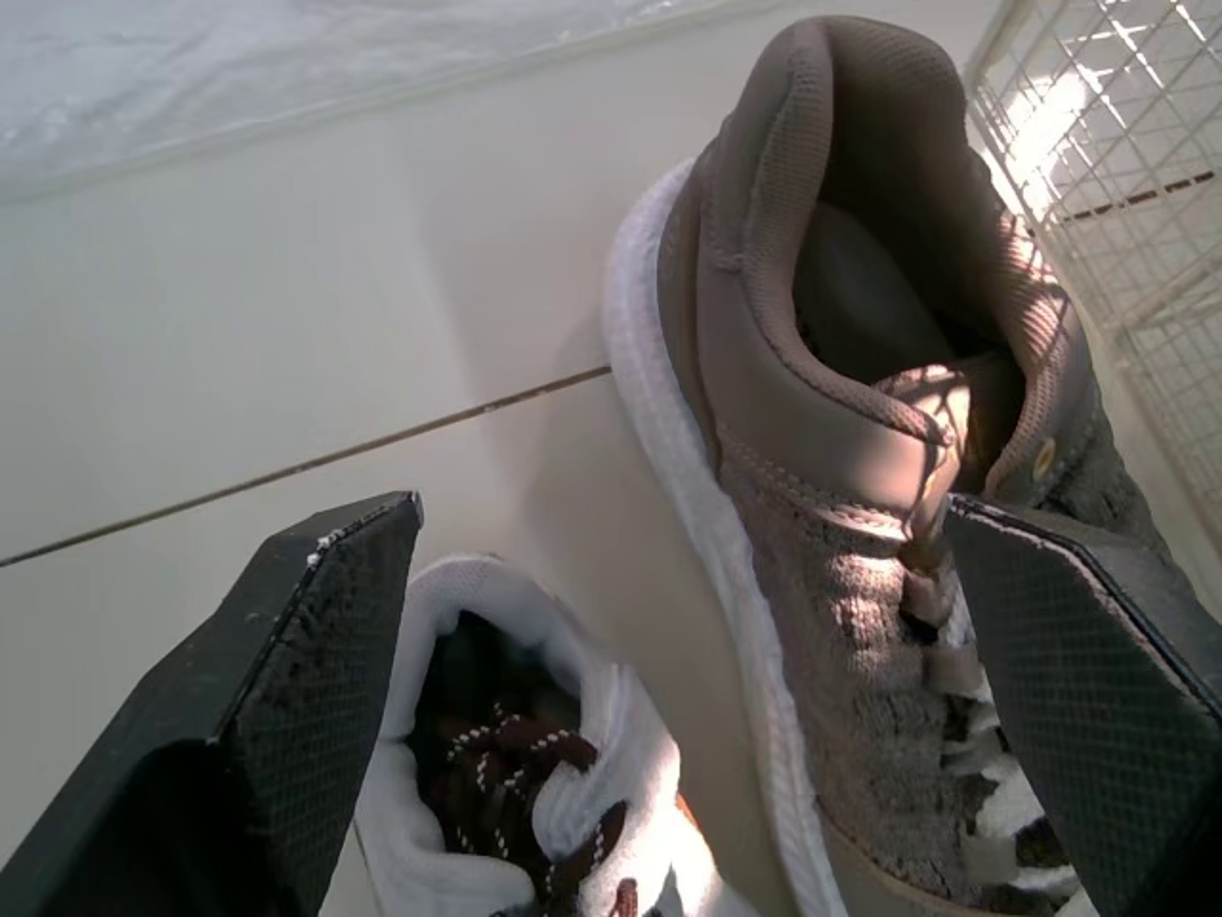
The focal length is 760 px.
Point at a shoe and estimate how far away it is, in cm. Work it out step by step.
Location: (846, 342)
Edge pixels: (700, 552), (1102, 412)
Span in pixels = sqrt((1102 - 700)**2 + (552 - 412)**2) = 426 px
True span ~ 9.5 cm
Depth = focal length * true span / span in pixels = 760 * 9.5 / 426 = 16.9 cm
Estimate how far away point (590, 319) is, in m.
0.239
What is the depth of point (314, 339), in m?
0.233
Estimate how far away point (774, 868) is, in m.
0.186
